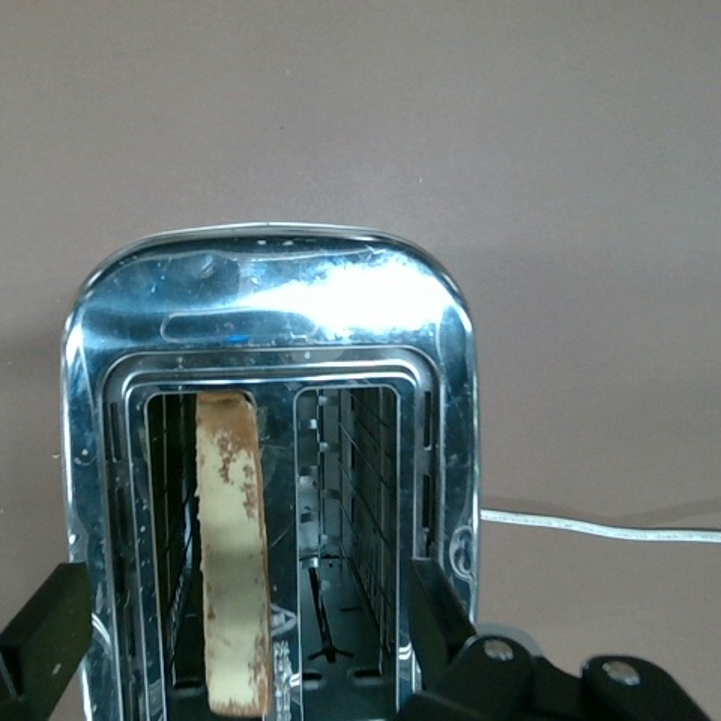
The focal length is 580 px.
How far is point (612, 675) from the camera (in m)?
0.096
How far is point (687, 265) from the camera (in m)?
0.387
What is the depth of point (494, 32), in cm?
36.1
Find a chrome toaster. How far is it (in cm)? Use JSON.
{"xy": [338, 326], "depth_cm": 19.7}
